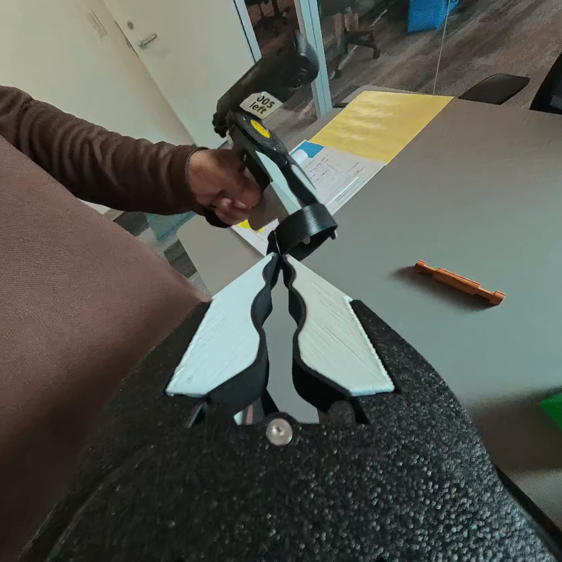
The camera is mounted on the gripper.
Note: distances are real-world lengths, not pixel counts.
Query: What's the as-the-crow-flies distance from the spot at (444,367) to the spot at (405,252)?
Result: around 0.198 metres
Query: Find the depth of the spot at (10,494).
Result: around 0.134 metres
Query: Is the spot at (207,166) farther from the camera than the spot at (18,9), or is it the other way around?
Result: the spot at (18,9)
Query: What's the depth to the spot at (405,252)?
Result: around 0.425 metres
